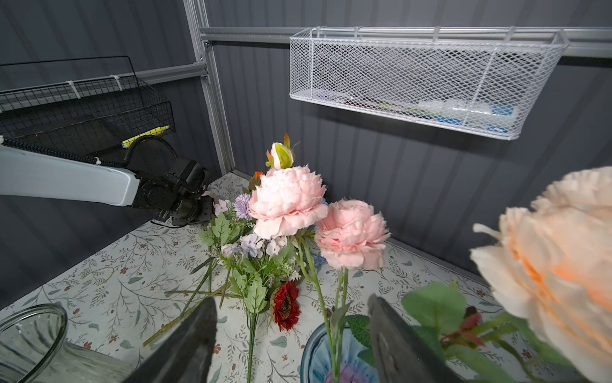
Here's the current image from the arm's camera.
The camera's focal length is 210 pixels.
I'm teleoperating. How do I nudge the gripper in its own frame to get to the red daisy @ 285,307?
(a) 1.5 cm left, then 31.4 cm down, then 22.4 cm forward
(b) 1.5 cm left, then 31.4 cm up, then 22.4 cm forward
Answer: a
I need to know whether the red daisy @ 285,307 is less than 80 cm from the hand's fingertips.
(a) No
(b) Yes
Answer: b
